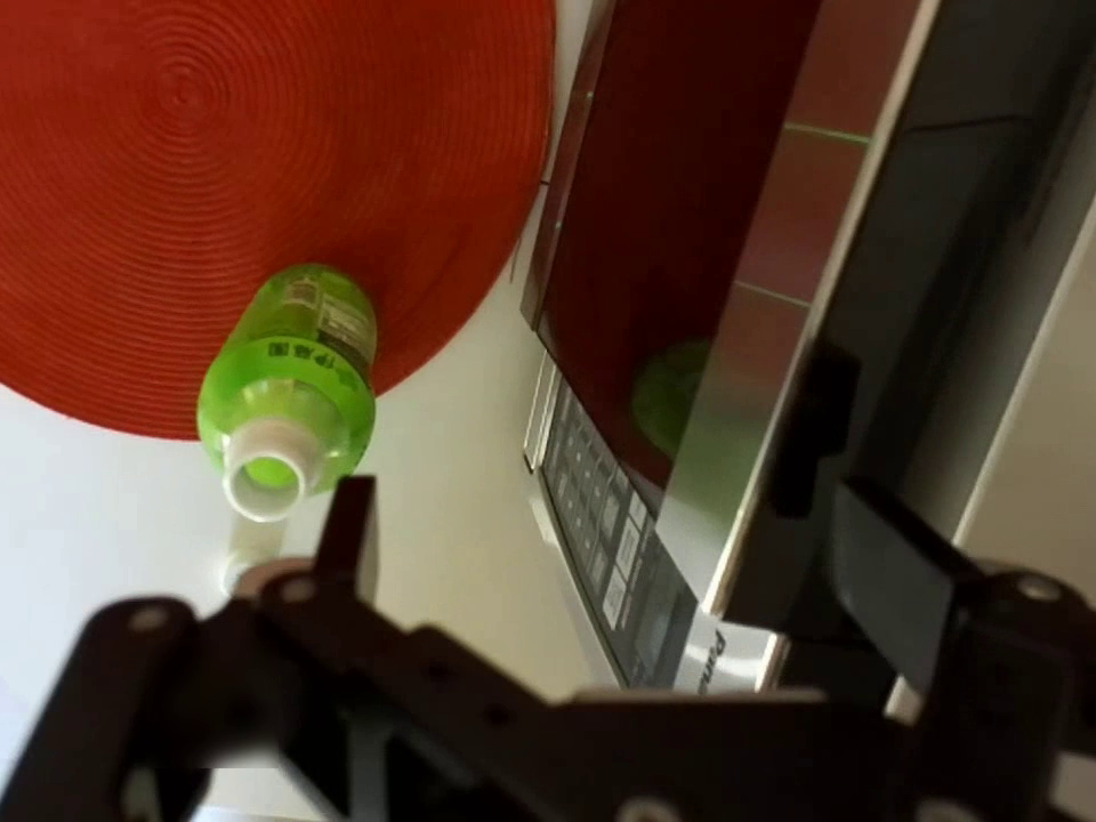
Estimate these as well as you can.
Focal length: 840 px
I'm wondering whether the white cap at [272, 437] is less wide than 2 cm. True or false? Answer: false
